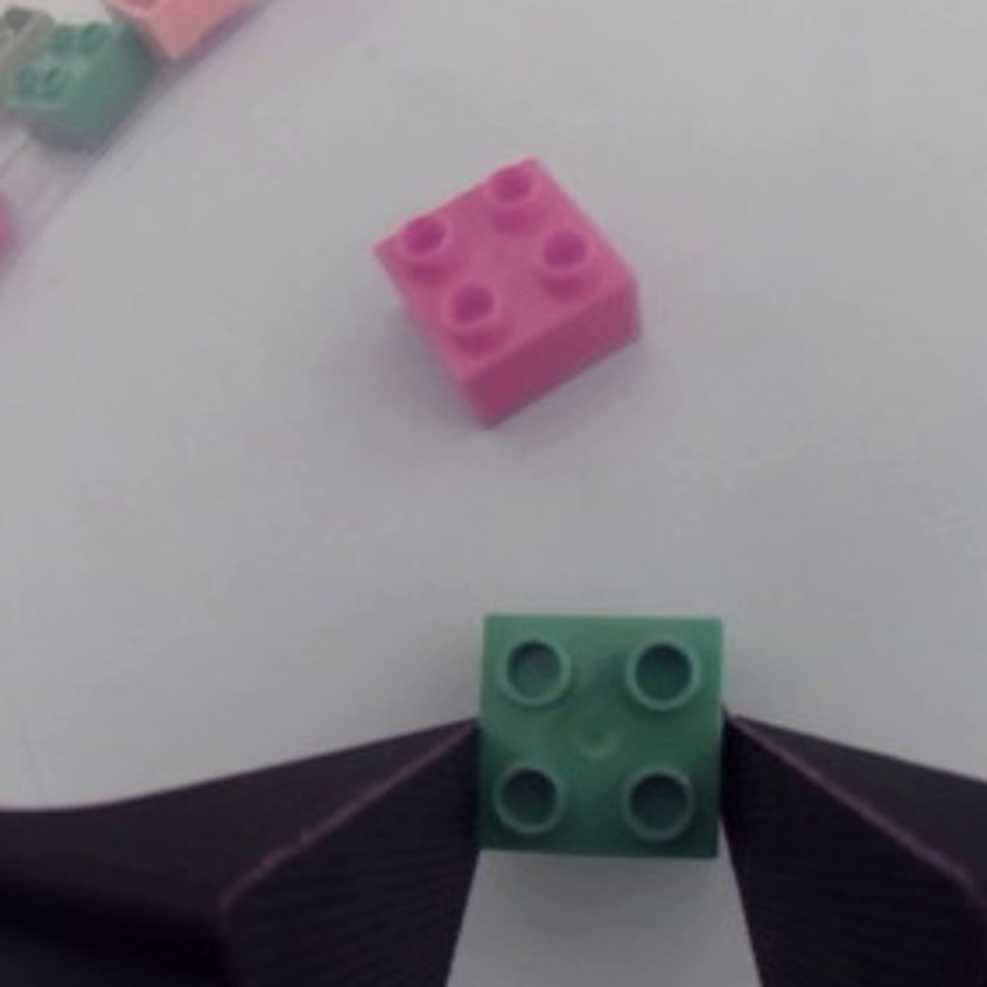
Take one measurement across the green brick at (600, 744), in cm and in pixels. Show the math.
Real size ≈ 3.0 cm
Edge pixels: (598, 856), (603, 618)
Apparent size = √((603 - 598)² + (856 - 618)²) = 238 px
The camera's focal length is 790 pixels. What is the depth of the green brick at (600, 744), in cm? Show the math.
Depth = focal length · real size / apparent size = 790 · 3.0 / 238 = 10.0 cm
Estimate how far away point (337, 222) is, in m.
0.15
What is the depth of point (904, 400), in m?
0.13
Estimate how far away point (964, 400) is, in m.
0.12
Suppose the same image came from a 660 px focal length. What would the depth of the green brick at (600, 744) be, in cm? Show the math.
Depth = focal length · real size / apparent size = 660 · 3.0 / 238 = 8.3 cm
